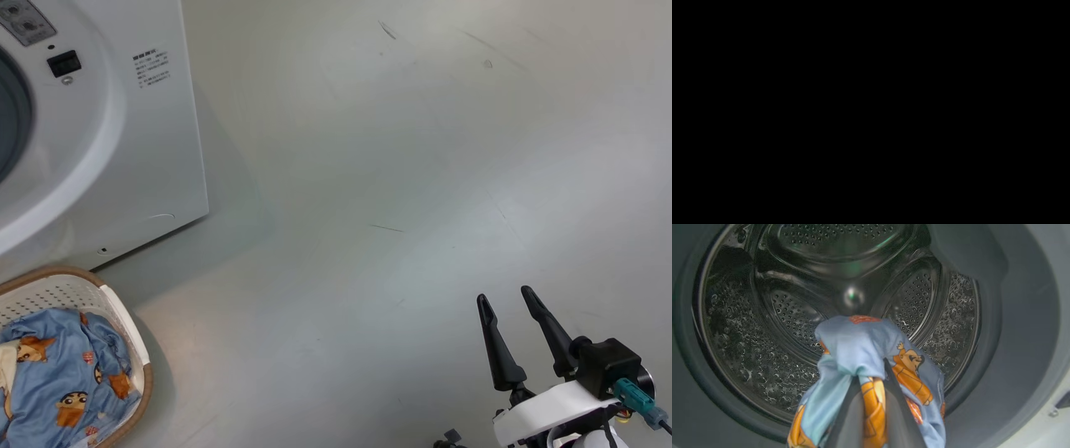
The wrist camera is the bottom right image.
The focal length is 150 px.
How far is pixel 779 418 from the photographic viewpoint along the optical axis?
192mm

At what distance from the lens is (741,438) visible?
0.15m

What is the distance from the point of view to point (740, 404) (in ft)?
0.55

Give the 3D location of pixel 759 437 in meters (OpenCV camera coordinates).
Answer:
(-0.125, 0.106, 0.163)

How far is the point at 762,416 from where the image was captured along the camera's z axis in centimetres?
18.2

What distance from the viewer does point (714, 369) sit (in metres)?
0.15

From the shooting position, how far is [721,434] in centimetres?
13.6

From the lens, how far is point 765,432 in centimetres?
17.1

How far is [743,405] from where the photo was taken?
171 millimetres

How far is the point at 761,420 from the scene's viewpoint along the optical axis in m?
0.18

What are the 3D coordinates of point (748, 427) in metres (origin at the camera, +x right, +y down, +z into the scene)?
(-0.138, 0.094, 0.163)
